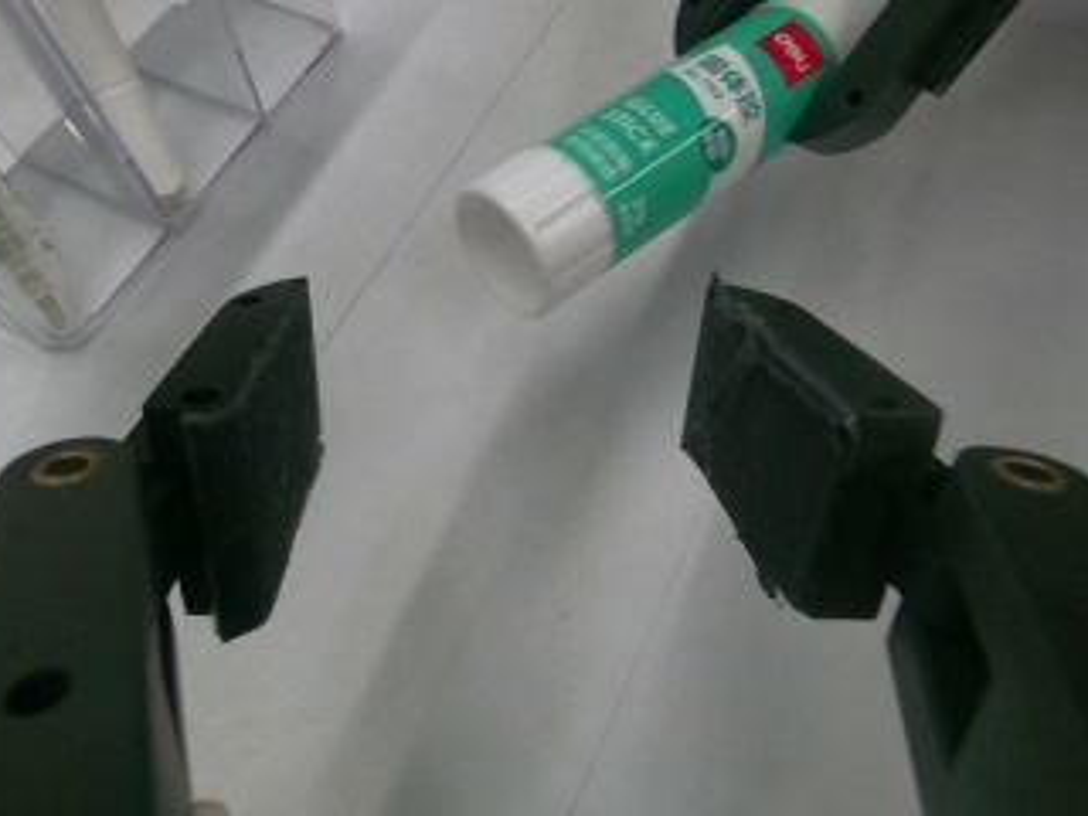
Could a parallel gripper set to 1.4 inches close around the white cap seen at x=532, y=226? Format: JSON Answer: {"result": true}
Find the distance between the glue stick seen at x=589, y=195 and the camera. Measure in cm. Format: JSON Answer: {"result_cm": 11.6}
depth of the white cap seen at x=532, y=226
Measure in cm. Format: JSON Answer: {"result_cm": 11.3}
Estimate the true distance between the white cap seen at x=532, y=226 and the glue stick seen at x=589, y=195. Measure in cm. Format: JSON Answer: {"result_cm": 1.1}
